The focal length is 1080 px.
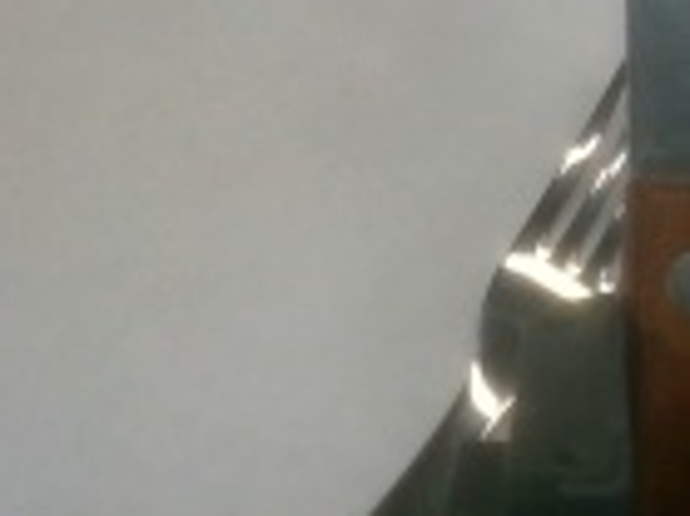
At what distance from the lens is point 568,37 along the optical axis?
207 mm

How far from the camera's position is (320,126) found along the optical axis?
8.39 inches

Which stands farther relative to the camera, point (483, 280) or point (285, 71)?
point (285, 71)

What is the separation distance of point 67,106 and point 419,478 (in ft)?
0.340

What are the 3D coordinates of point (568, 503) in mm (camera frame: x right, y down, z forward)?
(14, 16, 66)

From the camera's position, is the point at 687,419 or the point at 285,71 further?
the point at 285,71

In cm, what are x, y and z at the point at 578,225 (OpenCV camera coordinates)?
(4.2, -0.6, 18.9)

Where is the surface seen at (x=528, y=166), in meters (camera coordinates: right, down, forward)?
(0.034, -0.017, 0.199)

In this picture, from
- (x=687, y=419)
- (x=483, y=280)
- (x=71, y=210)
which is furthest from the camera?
(x=71, y=210)

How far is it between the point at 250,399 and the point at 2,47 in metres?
0.093

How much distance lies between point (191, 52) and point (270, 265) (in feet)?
0.163

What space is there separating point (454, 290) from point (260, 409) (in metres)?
0.040

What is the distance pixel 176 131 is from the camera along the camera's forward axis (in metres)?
0.220

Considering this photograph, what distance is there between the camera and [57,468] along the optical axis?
0.201 meters

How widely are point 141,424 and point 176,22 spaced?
82mm

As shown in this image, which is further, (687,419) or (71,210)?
(71,210)

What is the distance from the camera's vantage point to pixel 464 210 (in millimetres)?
199

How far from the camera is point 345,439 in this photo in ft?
0.621

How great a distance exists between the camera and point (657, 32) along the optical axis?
0.084 metres

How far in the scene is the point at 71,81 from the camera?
0.231m

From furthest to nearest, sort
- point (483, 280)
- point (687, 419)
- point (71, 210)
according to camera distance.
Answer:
point (71, 210)
point (483, 280)
point (687, 419)

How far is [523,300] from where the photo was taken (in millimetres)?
188

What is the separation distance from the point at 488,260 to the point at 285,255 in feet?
0.123
